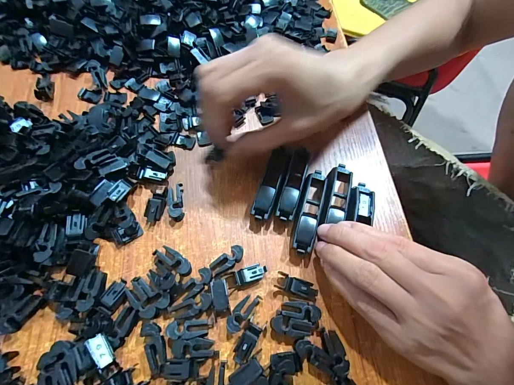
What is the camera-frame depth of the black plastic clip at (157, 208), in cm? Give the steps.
Edge pixels: (165, 186), (151, 224)
Actual size parallel to the image plane ≈ 3.2 cm
Size in pixels = √((165 − 151)² + (224 − 186)²) = 40 px
Focal length ≈ 280 px
Depth = focal length × actual size ÷ size in pixels = 280 × 3.2 ÷ 40 = 22.4 cm
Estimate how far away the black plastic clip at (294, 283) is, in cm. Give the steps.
Edge pixels: (280, 277), (318, 291)
Actual size parallel to the image plane ≈ 2.9 cm
Size in pixels = √((318 − 280)² + (291 − 277)²) = 40 px
Depth = focal length × actual size ÷ size in pixels = 280 × 2.9 ÷ 40 = 20.3 cm
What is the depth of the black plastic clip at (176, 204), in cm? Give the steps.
Edge pixels: (176, 184), (178, 222)
Actual size parallel to the image plane ≈ 3.1 cm
Size in pixels = √((178 − 176)² + (222 − 184)²) = 38 px
Depth = focal length × actual size ÷ size in pixels = 280 × 3.1 ÷ 38 = 22.8 cm
